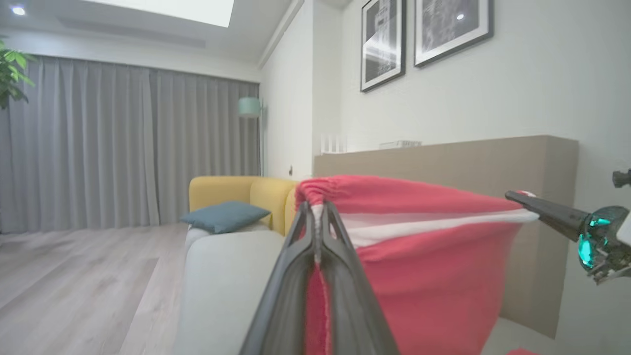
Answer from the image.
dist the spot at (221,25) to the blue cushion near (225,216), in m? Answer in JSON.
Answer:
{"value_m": 2.27}
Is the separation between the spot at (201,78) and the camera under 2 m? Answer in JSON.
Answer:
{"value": false}
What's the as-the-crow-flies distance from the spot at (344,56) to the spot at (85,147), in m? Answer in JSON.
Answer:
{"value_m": 3.22}
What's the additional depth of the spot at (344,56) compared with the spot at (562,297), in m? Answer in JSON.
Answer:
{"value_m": 1.24}
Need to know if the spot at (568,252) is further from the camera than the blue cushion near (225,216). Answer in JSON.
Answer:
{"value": false}
